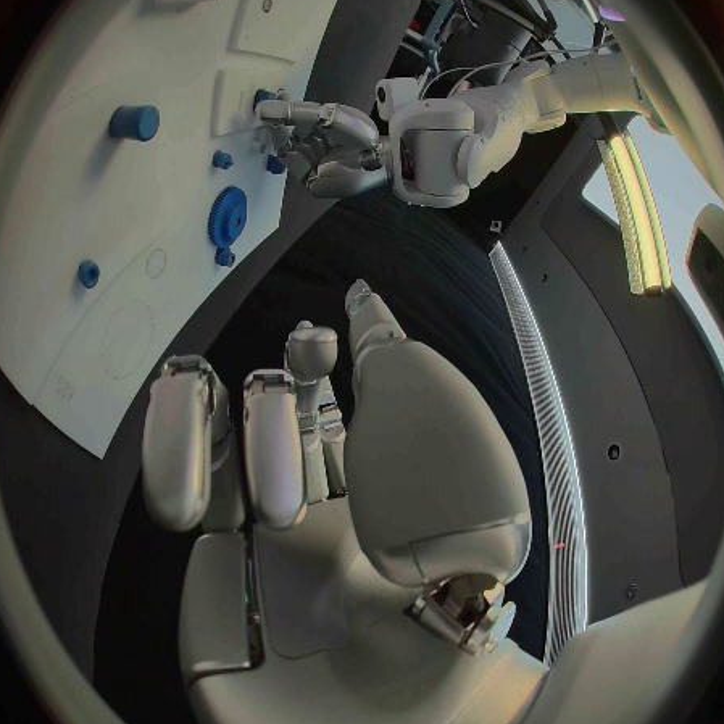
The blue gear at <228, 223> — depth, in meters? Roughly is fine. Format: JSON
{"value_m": 0.2}

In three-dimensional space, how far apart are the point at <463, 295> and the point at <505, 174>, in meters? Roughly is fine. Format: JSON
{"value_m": 2.0}

